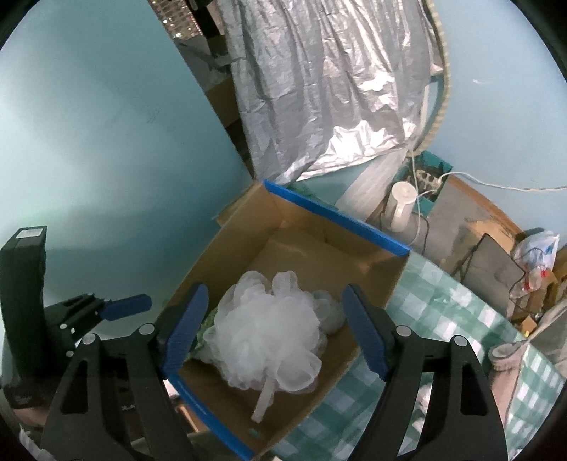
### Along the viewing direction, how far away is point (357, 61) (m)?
about 0.291 metres

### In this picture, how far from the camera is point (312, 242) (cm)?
about 36.3 centimetres

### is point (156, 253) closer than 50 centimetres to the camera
yes

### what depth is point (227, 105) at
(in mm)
about 379 millimetres

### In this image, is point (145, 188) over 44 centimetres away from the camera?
no

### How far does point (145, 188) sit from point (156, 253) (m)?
about 0.131 metres

